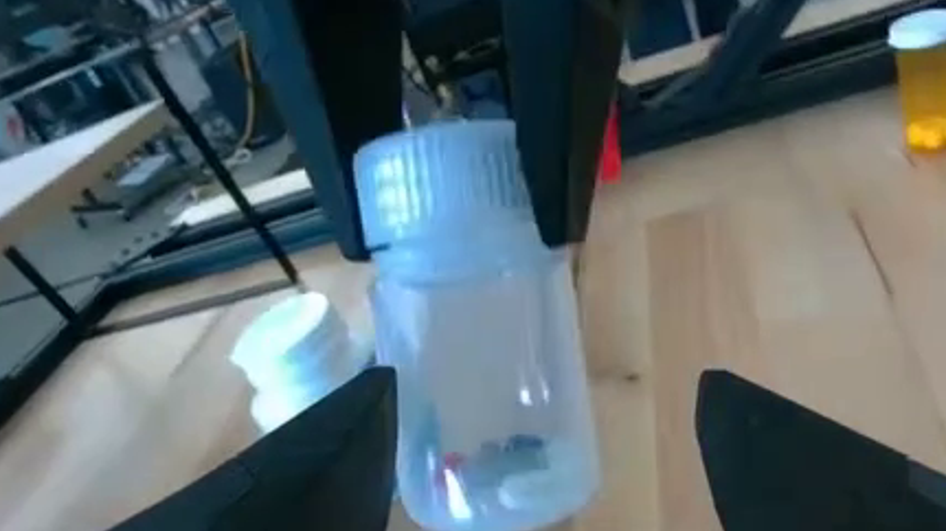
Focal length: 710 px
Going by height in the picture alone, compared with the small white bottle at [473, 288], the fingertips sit lower.
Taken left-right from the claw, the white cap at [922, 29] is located 0.182 m right.
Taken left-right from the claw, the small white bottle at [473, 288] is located 0.012 m left.
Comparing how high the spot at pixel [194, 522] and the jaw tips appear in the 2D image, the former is lower.
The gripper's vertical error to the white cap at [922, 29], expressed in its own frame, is 0.051 m up.
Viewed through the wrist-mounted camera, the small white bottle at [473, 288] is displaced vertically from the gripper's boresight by 0.018 m up.
